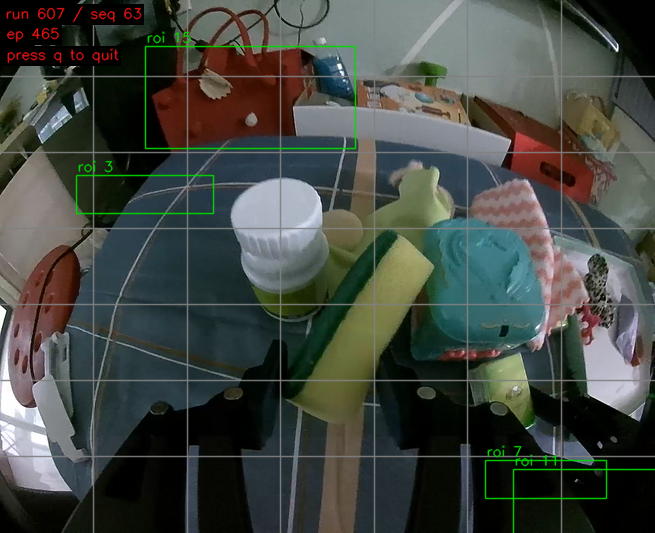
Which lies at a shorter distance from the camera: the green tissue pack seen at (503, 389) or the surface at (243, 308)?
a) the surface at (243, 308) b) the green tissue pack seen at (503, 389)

b

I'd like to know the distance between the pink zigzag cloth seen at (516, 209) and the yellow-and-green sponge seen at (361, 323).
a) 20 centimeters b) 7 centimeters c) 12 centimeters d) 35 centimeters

a

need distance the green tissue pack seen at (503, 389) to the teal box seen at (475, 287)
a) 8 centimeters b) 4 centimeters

a

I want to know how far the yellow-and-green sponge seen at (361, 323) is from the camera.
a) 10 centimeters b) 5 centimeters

a

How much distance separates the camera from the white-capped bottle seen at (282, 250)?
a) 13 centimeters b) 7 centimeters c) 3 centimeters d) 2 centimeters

a

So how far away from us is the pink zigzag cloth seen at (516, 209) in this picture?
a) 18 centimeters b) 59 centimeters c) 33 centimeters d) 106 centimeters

a

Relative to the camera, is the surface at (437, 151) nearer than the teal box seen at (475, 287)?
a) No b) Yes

a

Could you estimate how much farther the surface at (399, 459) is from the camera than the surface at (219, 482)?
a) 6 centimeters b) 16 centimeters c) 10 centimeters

c

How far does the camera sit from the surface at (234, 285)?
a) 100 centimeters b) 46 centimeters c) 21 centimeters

c

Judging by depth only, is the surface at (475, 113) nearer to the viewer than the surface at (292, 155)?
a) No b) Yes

a

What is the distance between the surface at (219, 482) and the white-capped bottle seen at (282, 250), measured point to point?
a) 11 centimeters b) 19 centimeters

a

